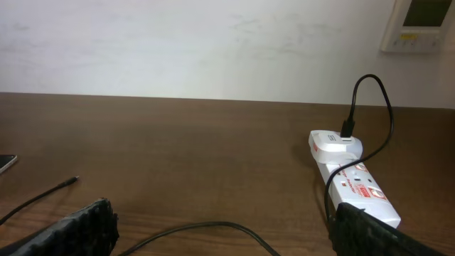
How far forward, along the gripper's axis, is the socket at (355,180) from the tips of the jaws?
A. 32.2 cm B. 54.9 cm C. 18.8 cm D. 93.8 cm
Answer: C
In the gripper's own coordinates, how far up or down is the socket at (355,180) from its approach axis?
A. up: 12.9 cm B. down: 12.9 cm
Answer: B
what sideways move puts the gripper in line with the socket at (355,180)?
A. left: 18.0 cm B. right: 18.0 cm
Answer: B
